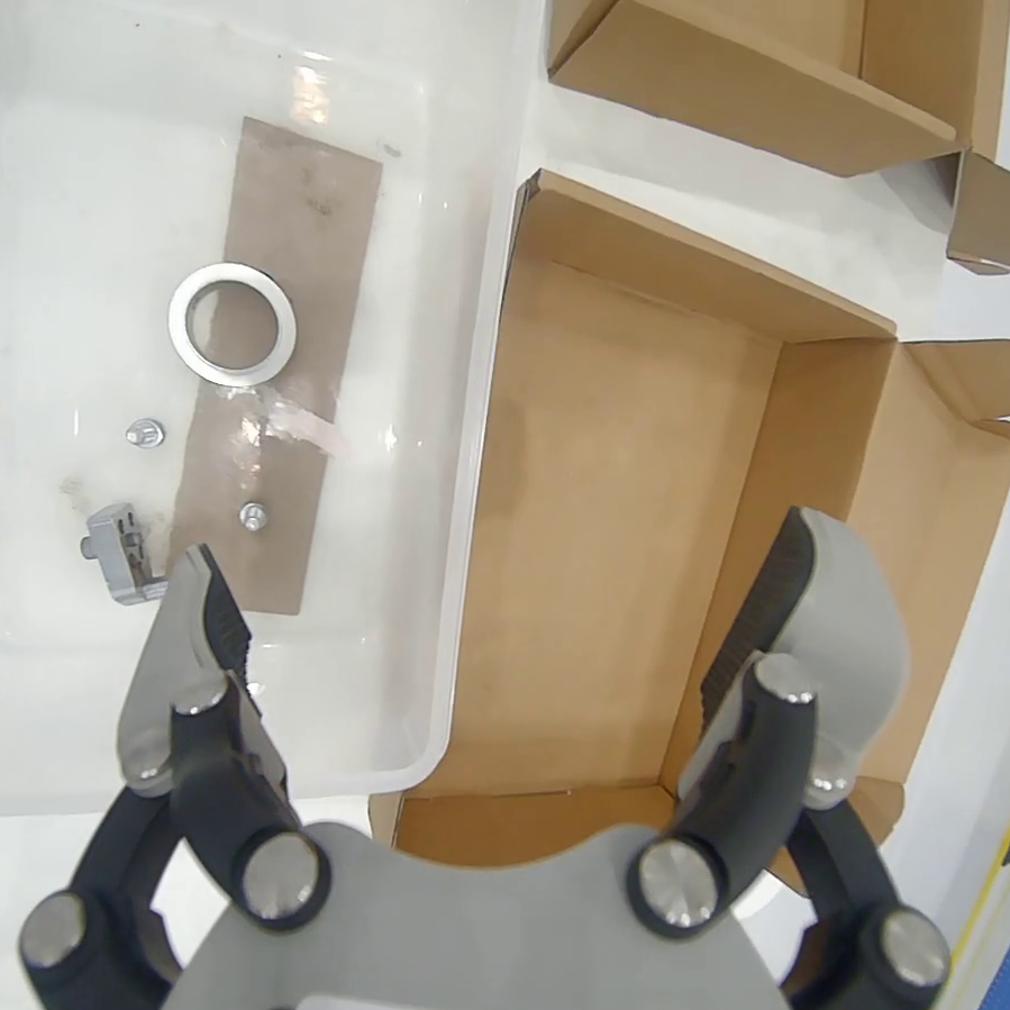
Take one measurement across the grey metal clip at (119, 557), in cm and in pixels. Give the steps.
Physical size ≈ 4.2 cm
Endpoints: (98, 510), (140, 602)
Apparent size = √((140 − 98)² + (602 − 510)²) = 101 px
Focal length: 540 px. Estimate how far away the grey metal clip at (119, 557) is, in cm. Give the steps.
Depth = focal length × physical size ÷ apparent size = 540 × 4.2 ÷ 101 = 22.5 cm
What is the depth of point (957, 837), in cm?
211.5
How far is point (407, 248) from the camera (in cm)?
25.2
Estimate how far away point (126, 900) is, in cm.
7.2
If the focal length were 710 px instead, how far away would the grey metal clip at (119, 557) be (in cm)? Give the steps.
Depth = focal length × physical size ÷ apparent size = 710 × 4.2 ÷ 101 = 29.5 cm
